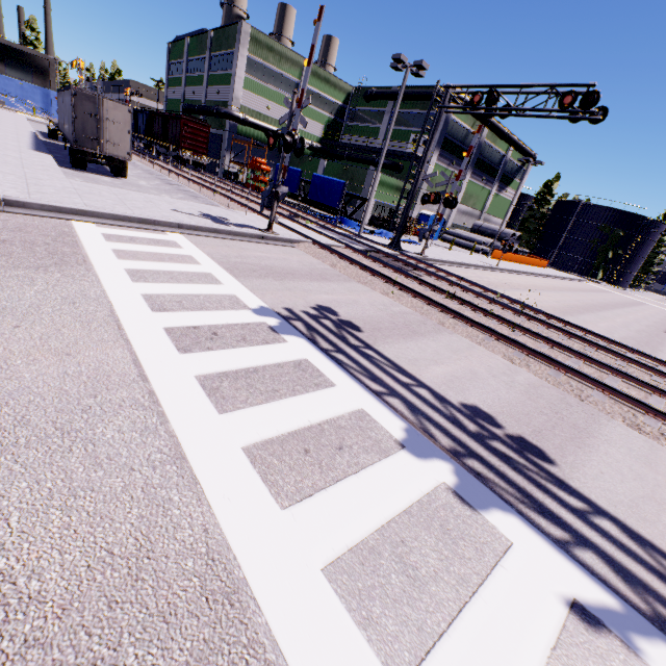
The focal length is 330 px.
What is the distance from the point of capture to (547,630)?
2.66 m

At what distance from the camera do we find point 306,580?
2.52m

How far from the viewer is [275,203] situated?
13.6m

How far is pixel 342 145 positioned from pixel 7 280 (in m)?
44.0

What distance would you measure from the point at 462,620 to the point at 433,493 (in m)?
1.19

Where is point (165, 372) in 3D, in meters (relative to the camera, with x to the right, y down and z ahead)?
(-2.17, 0.51, 4.32)

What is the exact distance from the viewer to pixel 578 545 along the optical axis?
3.53 meters

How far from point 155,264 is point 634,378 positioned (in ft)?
41.0

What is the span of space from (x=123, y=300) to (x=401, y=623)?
19.6 feet

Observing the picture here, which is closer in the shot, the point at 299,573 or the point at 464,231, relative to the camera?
the point at 299,573

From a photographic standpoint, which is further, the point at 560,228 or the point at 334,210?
the point at 560,228

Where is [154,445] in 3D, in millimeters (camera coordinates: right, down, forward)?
(-1740, 1101, 3246)

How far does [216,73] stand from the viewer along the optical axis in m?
38.9

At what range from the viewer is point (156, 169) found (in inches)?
1090

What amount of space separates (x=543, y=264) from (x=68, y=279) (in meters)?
55.9

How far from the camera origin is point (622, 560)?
352cm

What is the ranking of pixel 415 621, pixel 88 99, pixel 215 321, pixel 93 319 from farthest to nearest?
pixel 88 99 > pixel 215 321 > pixel 93 319 > pixel 415 621

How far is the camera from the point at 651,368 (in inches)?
405

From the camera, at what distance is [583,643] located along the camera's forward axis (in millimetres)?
2643

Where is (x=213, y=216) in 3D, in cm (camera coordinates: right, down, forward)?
(-503, -490, 1405)

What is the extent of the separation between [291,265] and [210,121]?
1600 inches

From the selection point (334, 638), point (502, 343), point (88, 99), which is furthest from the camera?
point (88, 99)

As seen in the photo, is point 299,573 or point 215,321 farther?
point 215,321
